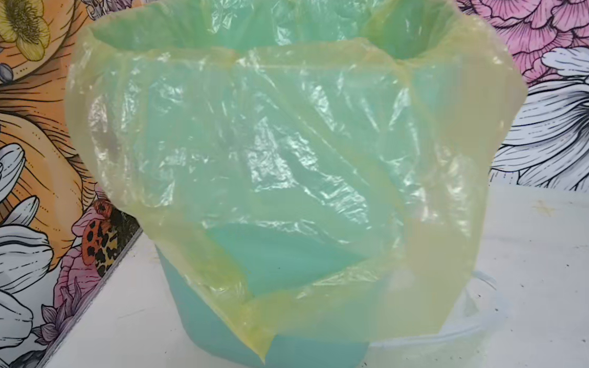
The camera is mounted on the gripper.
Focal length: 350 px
### Along the optical axis, what's the offset from the spot at pixel (445, 79) to the spot at pixel (78, 219)?
A. 26cm
B. 46cm
C. 82cm
D. 146cm
A

### Along the optical axis, what's the offset from the spot at pixel (372, 189) to the spot at pixel (33, 60)?
A. 28cm
B. 19cm
C. 61cm
D. 41cm
B

### Along the optical axis, what's the offset from the spot at pixel (339, 75) to the spot at pixel (59, 211)?
A. 23cm
B. 45cm
A

### Give me the range from the camera to the spot at pixel (494, 227).
A. 30cm
B. 47cm
C. 76cm
D. 18cm
B

